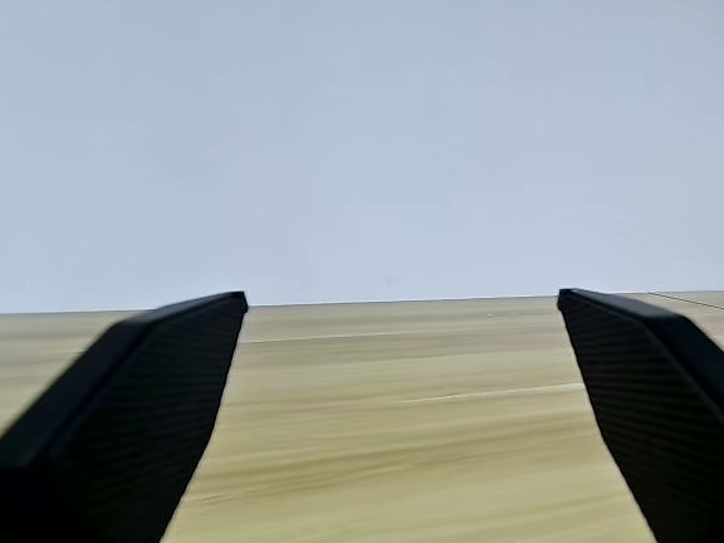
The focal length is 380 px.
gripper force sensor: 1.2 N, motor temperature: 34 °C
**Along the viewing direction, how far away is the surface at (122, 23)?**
570 mm

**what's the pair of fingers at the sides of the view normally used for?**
gripping and holding objects

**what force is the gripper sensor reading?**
the gripper force sensor reads 1.2 N.

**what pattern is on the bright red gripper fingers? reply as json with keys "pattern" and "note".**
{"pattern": "fine ridges on the inner faces", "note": "the gripper fingers are black, not bright red"}

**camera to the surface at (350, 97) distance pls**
629 mm

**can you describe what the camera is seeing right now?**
two black gripper fingers with ridged inner faces reach in from the left and right. between them is a light wood-grain surface with nothing on it, and a plain pale wall fills the background.

